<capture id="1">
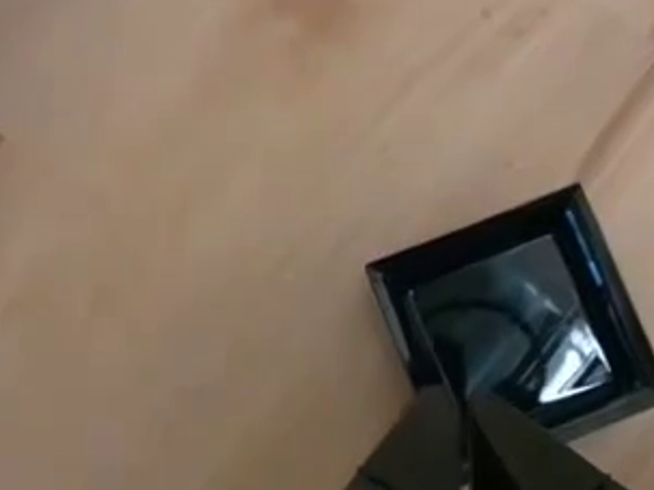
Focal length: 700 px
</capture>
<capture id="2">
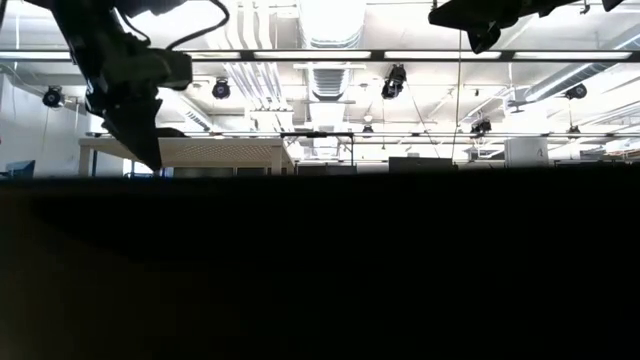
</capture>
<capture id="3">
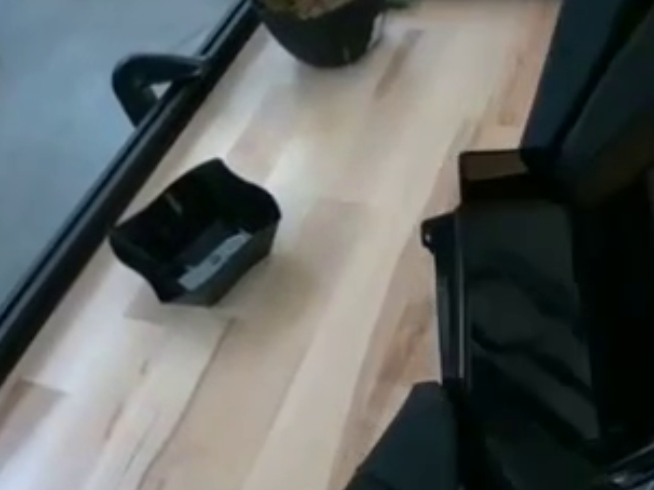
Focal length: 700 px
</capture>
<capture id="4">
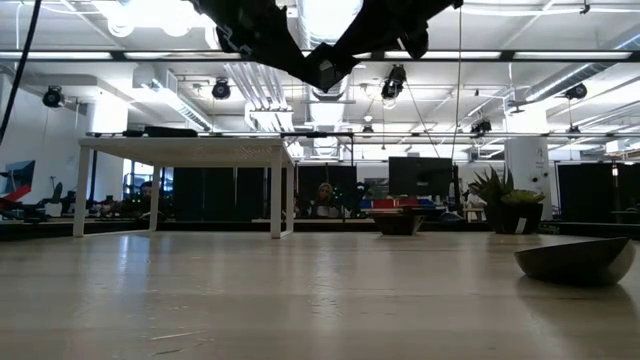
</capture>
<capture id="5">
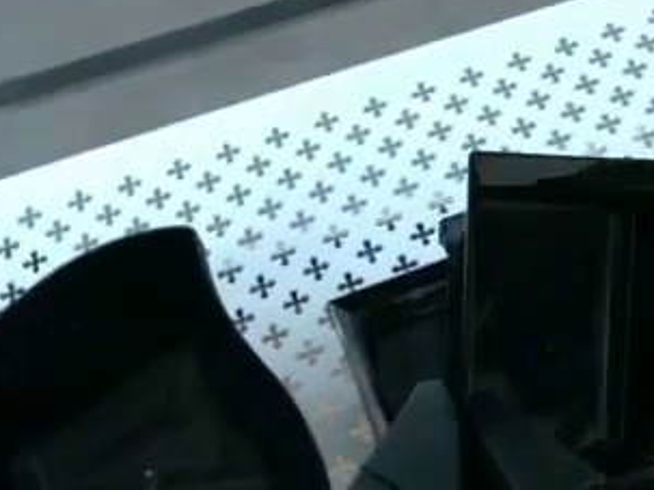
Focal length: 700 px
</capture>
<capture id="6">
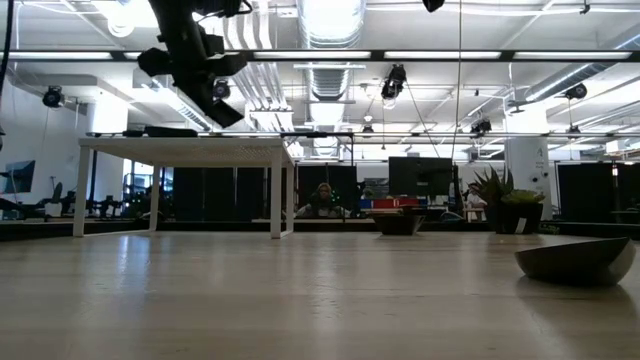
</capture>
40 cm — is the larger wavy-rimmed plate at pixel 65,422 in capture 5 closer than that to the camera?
Yes
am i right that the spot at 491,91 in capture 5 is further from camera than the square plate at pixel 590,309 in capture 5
Yes
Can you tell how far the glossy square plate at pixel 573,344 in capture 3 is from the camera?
About 11.3 cm.
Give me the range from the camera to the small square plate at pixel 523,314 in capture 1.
18.3 cm.
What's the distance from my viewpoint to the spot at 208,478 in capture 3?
Looks like 35.0 cm.
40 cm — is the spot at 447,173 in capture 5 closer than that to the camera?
Yes
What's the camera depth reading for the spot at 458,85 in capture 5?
22.1 cm.
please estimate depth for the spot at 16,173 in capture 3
The spot at 16,173 in capture 3 sits about 224.8 cm away.
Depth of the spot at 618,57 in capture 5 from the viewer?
It's about 21.5 cm away.
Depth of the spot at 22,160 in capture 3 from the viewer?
Looks like 228.9 cm.
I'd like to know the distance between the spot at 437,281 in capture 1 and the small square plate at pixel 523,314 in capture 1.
Roughly 2.5 cm in a straight line.
